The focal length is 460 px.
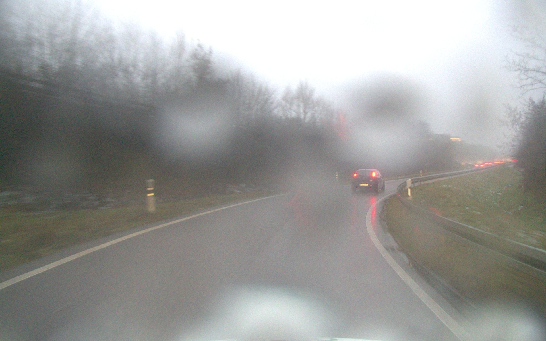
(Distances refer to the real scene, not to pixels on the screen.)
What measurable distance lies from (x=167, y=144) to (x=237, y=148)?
30.1ft

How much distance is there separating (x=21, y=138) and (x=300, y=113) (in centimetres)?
3445

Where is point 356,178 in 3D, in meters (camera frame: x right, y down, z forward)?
(4.87, 0.61, 28.26)

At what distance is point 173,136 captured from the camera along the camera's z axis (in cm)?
2785

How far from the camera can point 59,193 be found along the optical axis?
57.1 feet

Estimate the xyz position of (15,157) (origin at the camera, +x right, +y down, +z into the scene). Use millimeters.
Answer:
(-10108, -368, 17728)

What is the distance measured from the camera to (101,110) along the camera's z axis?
22.3 m

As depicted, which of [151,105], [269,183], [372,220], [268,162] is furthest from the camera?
[268,162]

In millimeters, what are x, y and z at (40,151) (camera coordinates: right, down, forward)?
(-9804, -651, 18980)

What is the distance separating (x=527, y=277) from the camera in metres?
5.55

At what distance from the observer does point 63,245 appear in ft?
25.7

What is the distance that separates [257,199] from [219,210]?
17.7 feet

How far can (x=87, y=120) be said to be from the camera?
2093 centimetres

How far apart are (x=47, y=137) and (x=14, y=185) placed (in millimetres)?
3681

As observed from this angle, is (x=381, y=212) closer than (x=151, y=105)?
Yes

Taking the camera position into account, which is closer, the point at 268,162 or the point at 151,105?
the point at 151,105

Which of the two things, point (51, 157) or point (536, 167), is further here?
point (536, 167)

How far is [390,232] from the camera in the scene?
41.3 ft

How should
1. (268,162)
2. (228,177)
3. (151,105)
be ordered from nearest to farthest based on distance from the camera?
(151,105) → (228,177) → (268,162)

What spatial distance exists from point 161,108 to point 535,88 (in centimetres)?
2052

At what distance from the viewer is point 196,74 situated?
30355 mm

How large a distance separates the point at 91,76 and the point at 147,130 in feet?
16.6

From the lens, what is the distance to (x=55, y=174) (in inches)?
736
